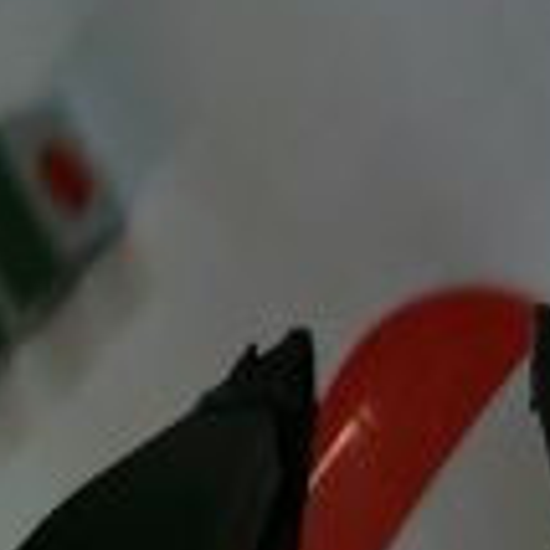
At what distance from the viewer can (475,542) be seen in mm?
262

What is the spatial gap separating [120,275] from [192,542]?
0.655 feet

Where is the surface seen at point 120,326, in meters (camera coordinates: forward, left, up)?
(0.282, 0.051, -0.013)

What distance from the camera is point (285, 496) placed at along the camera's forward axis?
12.2 centimetres

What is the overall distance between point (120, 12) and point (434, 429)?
0.14 meters

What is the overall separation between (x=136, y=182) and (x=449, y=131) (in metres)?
0.10

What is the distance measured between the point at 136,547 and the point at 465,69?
0.17m

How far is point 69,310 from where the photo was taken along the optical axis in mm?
286

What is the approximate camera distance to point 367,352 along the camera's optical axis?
25.6 centimetres

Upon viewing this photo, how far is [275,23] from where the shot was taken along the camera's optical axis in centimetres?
24.2

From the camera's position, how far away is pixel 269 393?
11.6 centimetres

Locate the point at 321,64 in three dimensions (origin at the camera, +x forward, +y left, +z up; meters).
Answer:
(0.241, -0.014, 0.047)

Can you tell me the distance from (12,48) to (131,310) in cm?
7.3

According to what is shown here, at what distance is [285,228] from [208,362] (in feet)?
0.15

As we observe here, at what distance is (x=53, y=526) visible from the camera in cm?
8.8

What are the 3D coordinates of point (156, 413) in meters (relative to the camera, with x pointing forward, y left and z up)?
(0.286, 0.040, -0.036)

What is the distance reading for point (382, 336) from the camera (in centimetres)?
25.4

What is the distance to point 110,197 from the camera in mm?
272
